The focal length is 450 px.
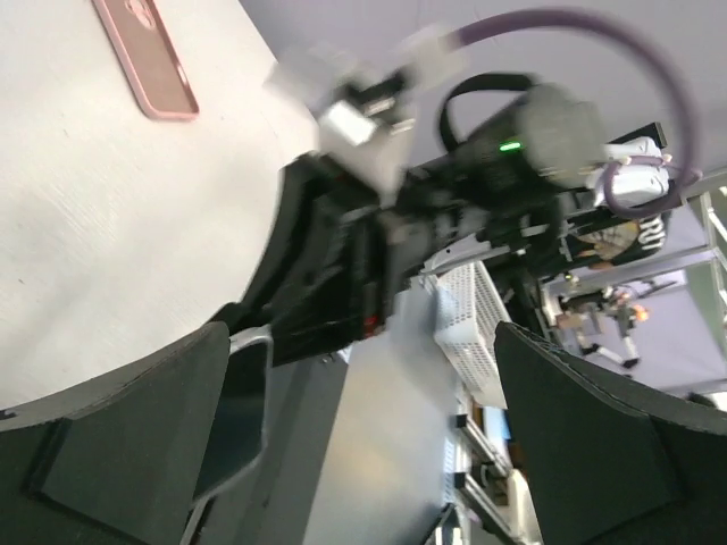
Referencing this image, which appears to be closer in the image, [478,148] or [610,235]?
[478,148]

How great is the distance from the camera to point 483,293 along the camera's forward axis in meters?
1.104

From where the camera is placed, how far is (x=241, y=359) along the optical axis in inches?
8.64

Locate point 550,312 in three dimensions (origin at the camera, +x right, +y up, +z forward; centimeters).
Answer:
(104.7, -18.9, 253.3)

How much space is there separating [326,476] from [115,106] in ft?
1.509

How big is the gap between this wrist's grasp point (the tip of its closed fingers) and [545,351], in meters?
0.060

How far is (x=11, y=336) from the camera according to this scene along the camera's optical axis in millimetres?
301

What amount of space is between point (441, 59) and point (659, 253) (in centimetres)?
330.9

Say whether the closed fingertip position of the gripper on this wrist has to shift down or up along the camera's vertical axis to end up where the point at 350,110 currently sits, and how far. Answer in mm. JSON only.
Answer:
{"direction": "up", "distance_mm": 88}

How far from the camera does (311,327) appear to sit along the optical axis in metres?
0.259

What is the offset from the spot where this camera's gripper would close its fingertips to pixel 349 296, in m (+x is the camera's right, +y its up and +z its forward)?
(-0.008, 0.007, 0.107)

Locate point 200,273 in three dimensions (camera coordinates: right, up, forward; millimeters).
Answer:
(-172, 7, 461)

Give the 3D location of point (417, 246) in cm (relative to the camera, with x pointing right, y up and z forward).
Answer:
(2.9, 1.9, 25.7)

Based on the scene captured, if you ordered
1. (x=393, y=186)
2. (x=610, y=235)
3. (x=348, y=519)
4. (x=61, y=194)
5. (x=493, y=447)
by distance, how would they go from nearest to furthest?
(x=393, y=186) < (x=61, y=194) < (x=348, y=519) < (x=493, y=447) < (x=610, y=235)

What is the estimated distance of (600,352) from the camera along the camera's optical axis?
3.545 metres

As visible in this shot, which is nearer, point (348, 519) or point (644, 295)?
point (348, 519)

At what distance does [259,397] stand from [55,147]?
0.960 ft

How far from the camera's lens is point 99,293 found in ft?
1.189

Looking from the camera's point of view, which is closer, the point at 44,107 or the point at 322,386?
the point at 44,107

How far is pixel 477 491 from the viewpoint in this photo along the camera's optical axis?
0.863 metres

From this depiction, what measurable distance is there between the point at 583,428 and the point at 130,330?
1.238 ft

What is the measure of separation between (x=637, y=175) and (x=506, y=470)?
83.3 cm

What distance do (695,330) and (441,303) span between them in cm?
330.4

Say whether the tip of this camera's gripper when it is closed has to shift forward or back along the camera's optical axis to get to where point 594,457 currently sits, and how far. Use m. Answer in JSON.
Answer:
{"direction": "back", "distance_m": 0.065}

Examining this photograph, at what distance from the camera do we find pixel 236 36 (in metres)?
0.635

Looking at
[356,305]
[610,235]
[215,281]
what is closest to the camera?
[356,305]

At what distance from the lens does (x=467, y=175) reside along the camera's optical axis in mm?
253
